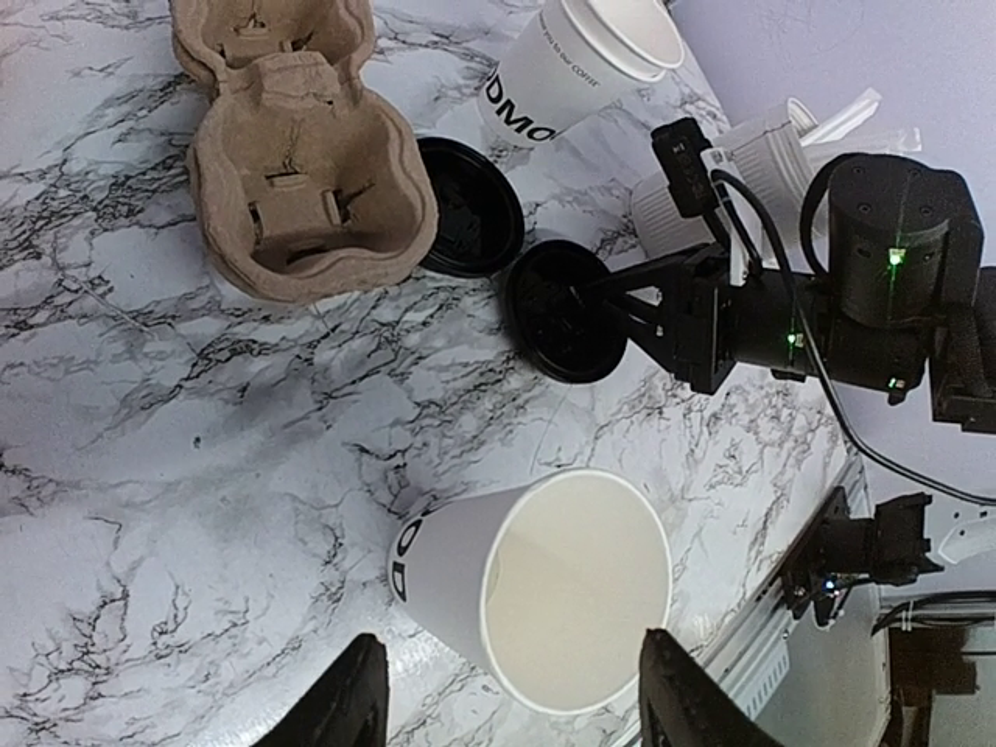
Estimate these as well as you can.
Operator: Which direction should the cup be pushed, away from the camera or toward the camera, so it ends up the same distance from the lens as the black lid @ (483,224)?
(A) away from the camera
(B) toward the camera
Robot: A
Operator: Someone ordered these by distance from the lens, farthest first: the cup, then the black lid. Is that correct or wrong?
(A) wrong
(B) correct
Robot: A
